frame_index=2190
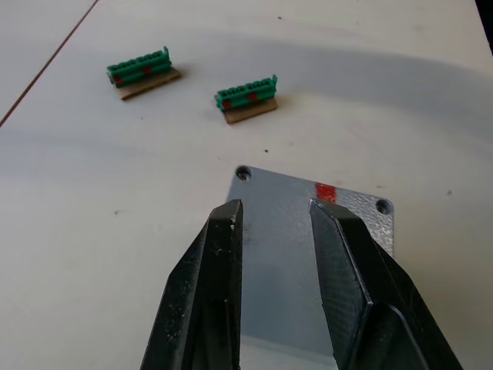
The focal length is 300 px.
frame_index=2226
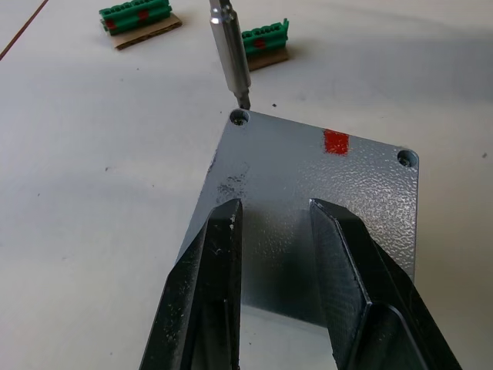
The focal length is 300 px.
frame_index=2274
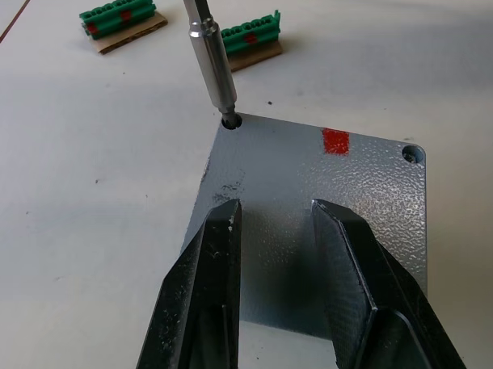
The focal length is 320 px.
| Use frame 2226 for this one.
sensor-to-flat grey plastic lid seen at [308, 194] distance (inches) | 4.2 |
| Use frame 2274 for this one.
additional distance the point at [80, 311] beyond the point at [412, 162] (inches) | 1.3 |
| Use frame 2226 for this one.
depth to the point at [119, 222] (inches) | 6.2 |
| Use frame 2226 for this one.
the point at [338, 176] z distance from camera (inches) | 4.3 |
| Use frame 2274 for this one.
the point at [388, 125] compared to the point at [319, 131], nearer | point at [319, 131] |
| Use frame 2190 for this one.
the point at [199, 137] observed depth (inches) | 8.7 |
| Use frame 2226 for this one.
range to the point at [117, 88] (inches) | 7.7 |
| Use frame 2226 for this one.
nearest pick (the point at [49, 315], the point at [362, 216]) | point at [362, 216] |
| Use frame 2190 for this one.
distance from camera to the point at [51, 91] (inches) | 9.0 |
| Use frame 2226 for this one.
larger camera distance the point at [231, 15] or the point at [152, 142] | point at [152, 142] |
